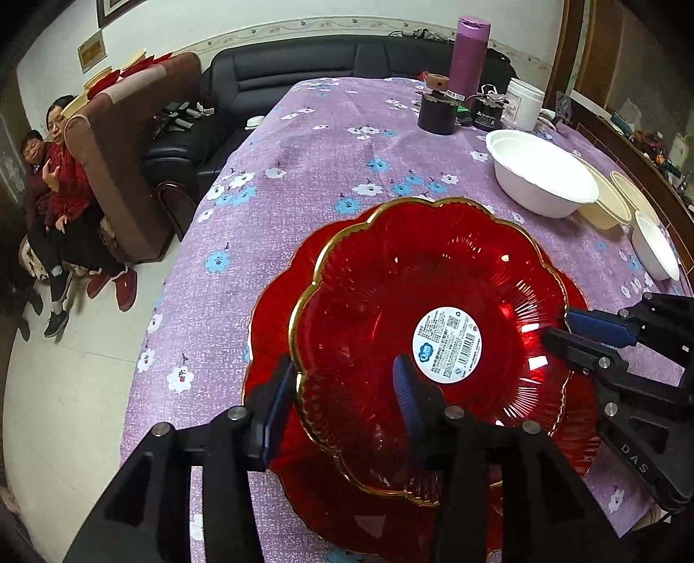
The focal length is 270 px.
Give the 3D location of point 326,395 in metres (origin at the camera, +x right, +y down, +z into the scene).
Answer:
(-0.009, 0.046, 0.113)

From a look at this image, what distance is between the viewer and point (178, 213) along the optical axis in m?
1.12

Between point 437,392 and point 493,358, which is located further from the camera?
point 493,358

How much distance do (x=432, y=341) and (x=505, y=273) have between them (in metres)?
0.07

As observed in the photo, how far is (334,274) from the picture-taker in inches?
5.10

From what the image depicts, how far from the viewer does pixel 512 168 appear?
20.4 cm

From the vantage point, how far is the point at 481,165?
28.7 centimetres

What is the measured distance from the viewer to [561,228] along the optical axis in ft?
0.76

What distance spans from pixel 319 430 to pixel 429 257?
0.389 feet

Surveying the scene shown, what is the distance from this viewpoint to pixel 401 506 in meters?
0.09

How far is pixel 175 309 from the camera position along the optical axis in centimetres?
16.7

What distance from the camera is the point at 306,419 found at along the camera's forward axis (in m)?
0.10

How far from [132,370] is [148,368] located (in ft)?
3.73

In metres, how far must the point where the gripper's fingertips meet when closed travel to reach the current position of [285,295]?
0.04

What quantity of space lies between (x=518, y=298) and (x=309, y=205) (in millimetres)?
182

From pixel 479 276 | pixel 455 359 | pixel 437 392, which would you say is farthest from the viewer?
pixel 479 276

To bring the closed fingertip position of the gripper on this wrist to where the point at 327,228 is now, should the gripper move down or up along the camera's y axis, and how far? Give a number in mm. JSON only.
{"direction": "up", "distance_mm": 72}

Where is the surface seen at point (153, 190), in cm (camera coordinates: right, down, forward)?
(-94.4, -49.6, 98.8)

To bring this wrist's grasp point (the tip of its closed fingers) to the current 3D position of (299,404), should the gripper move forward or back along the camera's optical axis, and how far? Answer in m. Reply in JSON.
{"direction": "back", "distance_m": 0.030}

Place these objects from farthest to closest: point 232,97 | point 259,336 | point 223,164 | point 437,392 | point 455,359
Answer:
1. point 232,97
2. point 223,164
3. point 455,359
4. point 259,336
5. point 437,392

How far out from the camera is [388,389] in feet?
0.43

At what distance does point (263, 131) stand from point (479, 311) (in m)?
0.36

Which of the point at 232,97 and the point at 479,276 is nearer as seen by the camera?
the point at 479,276

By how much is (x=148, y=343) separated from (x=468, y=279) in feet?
0.76

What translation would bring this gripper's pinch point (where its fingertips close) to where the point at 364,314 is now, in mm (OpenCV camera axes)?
(10, -23, 9)

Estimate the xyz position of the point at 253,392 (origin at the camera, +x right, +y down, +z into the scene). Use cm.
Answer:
(-3.3, 3.6, 8.6)

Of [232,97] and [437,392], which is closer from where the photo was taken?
[437,392]
